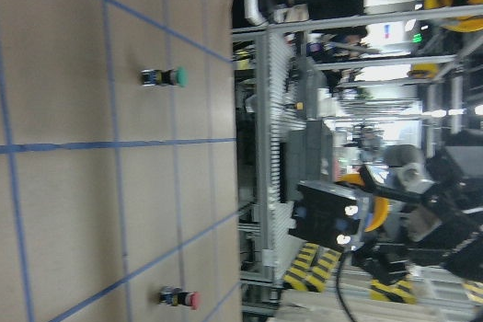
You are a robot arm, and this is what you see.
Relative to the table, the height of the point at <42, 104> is 0.0 cm.
